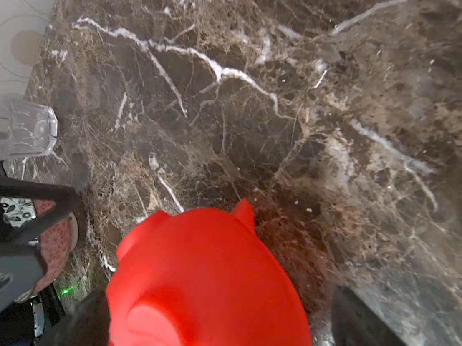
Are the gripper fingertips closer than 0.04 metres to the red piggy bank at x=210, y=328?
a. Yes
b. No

a

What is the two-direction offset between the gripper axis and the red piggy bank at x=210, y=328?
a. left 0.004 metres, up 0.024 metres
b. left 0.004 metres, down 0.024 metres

b

